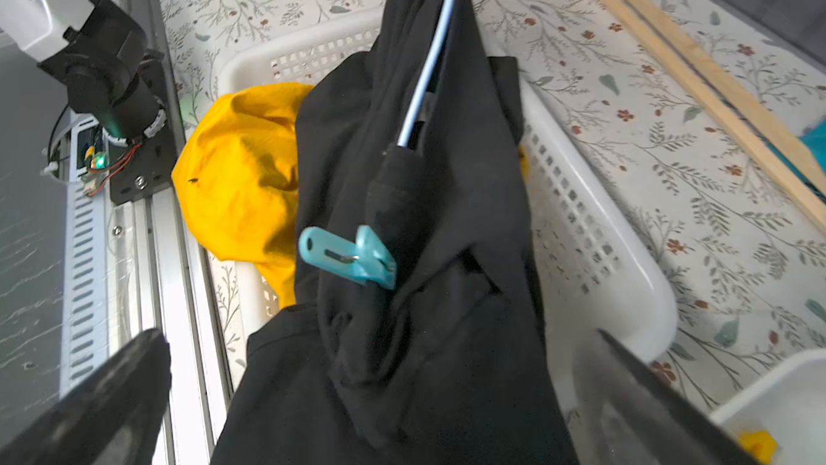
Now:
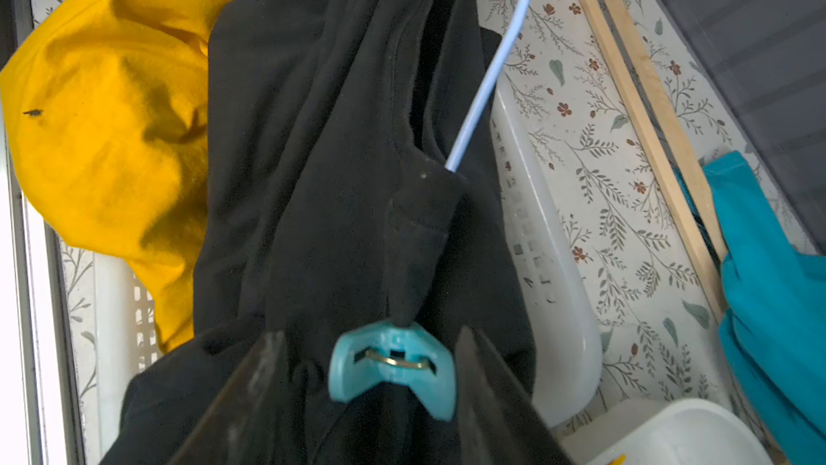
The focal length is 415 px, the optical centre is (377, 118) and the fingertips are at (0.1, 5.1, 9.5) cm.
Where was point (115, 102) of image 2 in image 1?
[239, 165]
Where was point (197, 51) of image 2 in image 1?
[289, 129]
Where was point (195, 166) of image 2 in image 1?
[295, 202]
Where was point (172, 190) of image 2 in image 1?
[280, 217]
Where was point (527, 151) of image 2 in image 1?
[575, 154]
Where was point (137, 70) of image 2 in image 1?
[251, 144]
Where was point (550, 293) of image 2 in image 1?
[617, 262]
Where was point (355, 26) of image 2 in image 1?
[385, 87]
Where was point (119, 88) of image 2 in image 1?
[241, 156]
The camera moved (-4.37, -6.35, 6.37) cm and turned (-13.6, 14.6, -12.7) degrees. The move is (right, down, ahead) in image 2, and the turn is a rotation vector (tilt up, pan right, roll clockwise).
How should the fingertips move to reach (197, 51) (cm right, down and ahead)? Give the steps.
Match in image 1: (289, 129)
Lens distortion: small, but non-square pixels can throw off triangulation
Depth: about 27.1 cm
Right of the camera: about -11.7 cm
Down from the camera: about -4.0 cm
From the fingertips = (right, down, depth) - fingertips = (-11.7, -4.0, 27.1) - (0.1, 5.1, 9.5) = (-11.8, -9.1, 17.6) cm
Between the fingers? no
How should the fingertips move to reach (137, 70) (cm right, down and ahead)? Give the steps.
Match in image 1: (251, 144)
Lens distortion: small, but non-square pixels can throw off triangulation
Depth: about 23.4 cm
Right of the camera: about -13.5 cm
Down from the camera: about -2.5 cm
From the fingertips = (right, down, depth) - fingertips = (-13.5, -2.5, 23.4) - (0.1, 5.1, 9.5) = (-13.6, -7.6, 13.9) cm
Between the fingers? no
